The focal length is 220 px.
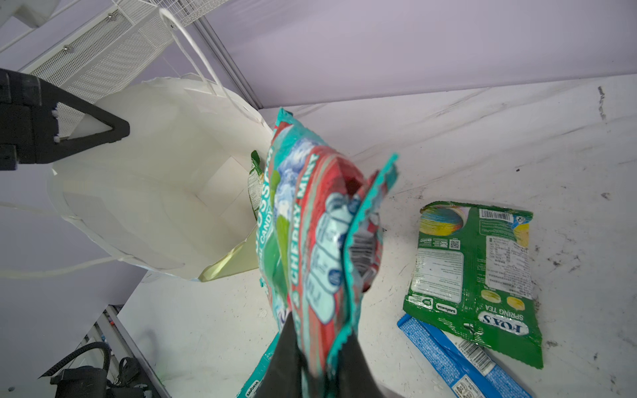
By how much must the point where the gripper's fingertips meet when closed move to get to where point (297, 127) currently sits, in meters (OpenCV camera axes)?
(-0.008, -0.081, 0.018)

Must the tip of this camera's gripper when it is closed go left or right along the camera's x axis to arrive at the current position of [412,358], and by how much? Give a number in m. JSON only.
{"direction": "right", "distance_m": 0.123}

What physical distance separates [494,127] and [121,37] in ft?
2.29

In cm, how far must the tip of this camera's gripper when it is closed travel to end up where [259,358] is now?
34.0

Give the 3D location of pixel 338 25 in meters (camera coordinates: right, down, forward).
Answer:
(0.055, -0.356, 0.509)

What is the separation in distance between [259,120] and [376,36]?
1.248 ft

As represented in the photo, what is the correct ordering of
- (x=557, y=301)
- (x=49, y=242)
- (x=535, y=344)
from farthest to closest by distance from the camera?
(x=49, y=242)
(x=557, y=301)
(x=535, y=344)

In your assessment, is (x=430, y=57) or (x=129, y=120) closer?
(x=129, y=120)

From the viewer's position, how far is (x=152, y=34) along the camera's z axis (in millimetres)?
464

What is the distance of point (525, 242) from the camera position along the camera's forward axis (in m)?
0.28

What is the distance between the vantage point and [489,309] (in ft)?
0.83

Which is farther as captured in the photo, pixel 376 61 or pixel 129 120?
pixel 376 61

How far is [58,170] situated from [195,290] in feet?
1.13

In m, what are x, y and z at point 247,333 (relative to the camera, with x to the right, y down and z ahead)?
(-0.117, 0.230, 0.387)

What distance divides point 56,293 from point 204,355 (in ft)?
1.39

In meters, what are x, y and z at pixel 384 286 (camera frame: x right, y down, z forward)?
(0.105, 0.133, 0.337)

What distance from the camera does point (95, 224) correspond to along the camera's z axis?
0.23 m

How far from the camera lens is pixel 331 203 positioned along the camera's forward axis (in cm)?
6.9

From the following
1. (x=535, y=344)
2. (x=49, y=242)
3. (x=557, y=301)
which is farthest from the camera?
(x=49, y=242)

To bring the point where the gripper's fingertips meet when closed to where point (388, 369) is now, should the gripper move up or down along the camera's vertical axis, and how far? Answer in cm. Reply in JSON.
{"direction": "down", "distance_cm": 16.0}

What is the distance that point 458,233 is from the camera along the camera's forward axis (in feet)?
0.98

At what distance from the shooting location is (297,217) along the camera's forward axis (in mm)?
80

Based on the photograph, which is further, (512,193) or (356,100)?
(356,100)

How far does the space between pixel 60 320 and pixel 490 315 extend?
86.3 cm

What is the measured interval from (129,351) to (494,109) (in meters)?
0.87

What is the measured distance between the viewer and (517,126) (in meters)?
0.38

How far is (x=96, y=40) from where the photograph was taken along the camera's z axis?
48.6 centimetres
